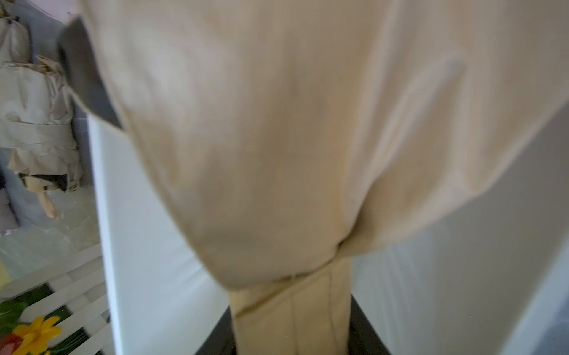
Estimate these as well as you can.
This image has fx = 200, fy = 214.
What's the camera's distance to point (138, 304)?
~12.2 centimeters.
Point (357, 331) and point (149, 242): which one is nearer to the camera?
Point (357, 331).
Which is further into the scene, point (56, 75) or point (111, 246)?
Point (56, 75).
